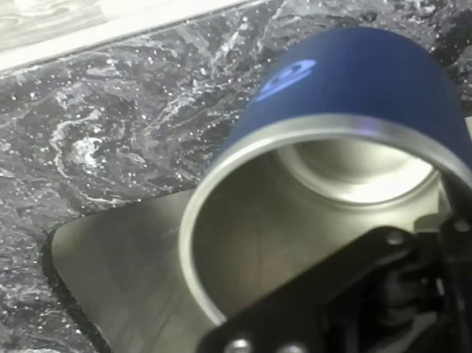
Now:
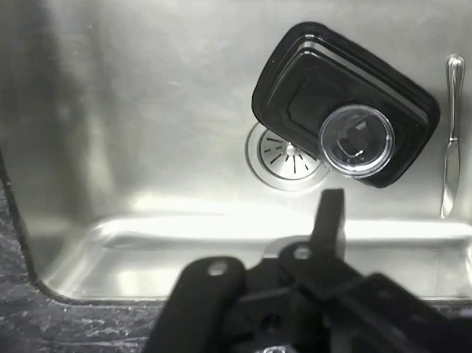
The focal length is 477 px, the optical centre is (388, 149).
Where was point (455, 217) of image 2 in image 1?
out of view
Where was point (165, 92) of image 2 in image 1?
hidden
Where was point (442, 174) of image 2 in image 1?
out of view
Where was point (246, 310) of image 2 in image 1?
on the gripper
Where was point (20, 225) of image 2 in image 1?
out of view
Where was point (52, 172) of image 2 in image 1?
out of view
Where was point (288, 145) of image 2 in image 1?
out of view
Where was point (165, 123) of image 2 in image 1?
hidden
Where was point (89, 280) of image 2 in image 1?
out of view
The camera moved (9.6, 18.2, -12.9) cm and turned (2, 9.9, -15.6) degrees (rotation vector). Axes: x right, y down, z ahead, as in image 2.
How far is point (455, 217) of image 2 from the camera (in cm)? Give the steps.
Match in image 1: out of view, so can't triangulate
Depth ≈ 68.1 cm
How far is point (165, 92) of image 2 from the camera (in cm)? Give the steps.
Match in image 1: hidden, so can't triangulate
Depth ≈ 60.0 cm
